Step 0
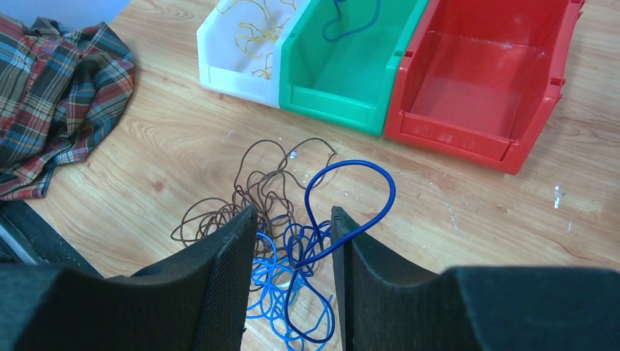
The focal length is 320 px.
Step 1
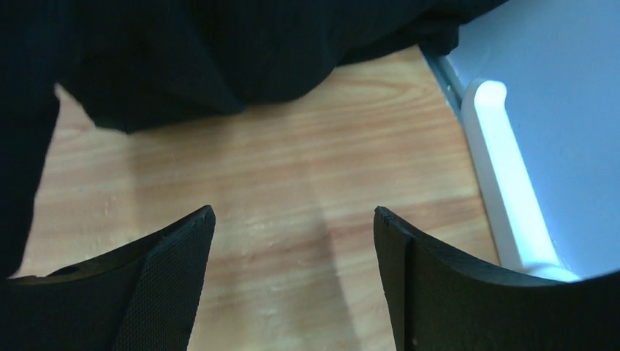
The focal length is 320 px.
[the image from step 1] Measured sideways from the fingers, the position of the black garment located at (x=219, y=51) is 29mm left.
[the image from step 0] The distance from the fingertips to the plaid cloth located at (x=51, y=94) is 432mm.
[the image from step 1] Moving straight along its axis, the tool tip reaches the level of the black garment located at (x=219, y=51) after 37mm.
